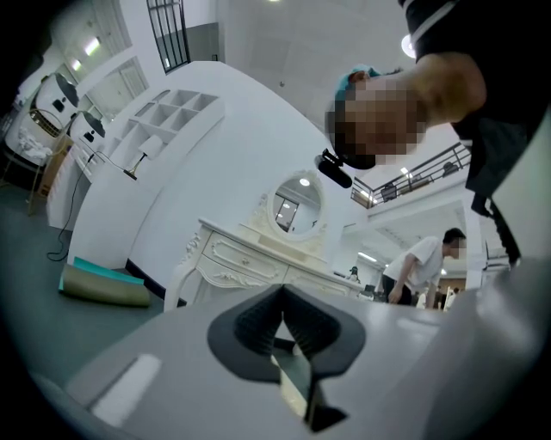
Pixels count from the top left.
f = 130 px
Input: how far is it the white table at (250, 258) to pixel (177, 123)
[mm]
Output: approximately 1416 mm
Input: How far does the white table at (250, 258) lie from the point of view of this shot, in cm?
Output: approximately 56.8 cm
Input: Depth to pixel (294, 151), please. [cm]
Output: approximately 125.7 cm
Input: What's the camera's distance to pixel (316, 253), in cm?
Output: approximately 104.3 cm
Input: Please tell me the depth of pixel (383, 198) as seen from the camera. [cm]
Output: approximately 315.4 cm
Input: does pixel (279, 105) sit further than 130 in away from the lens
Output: no
